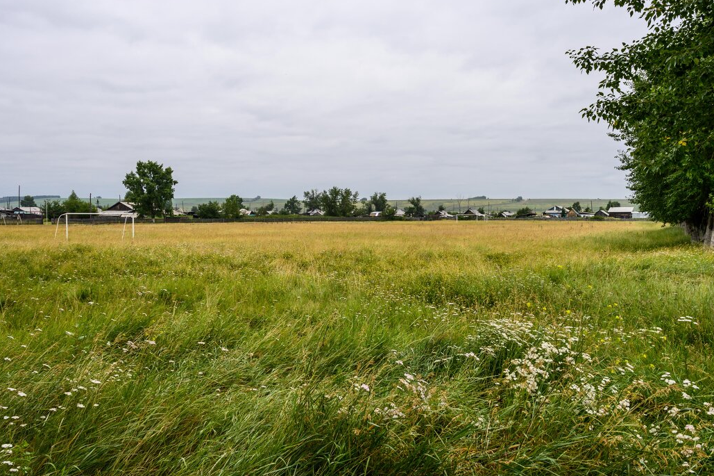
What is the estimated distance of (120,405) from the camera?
3.04 m

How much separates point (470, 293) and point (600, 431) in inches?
237

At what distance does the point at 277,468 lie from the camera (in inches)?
92.8

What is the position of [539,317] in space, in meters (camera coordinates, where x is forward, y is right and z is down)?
(6.48, 3.11, 1.35)

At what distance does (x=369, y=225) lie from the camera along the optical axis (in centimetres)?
6090

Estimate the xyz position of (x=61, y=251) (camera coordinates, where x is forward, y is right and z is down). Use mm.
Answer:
(14745, -10778, 510)

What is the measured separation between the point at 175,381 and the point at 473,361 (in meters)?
3.08

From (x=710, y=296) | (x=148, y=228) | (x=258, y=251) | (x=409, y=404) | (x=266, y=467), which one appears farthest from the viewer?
(x=148, y=228)

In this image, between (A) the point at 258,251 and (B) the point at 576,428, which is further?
(A) the point at 258,251

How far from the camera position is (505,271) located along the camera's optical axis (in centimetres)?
1069

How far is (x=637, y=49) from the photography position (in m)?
6.48

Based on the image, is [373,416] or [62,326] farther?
[62,326]

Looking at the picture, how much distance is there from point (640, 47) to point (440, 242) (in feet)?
61.7

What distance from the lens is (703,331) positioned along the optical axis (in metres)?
5.44

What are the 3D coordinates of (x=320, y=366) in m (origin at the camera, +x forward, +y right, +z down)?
(4.39, -0.40, 1.44)

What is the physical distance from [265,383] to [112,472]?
5.16 feet

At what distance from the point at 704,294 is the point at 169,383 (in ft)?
30.5

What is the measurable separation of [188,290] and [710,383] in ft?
28.6

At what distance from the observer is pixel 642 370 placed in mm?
3952

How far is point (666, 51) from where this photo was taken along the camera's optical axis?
546 cm

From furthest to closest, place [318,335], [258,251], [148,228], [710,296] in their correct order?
[148,228], [258,251], [710,296], [318,335]

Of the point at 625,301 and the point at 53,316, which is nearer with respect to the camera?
the point at 53,316

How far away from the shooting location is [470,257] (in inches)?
618
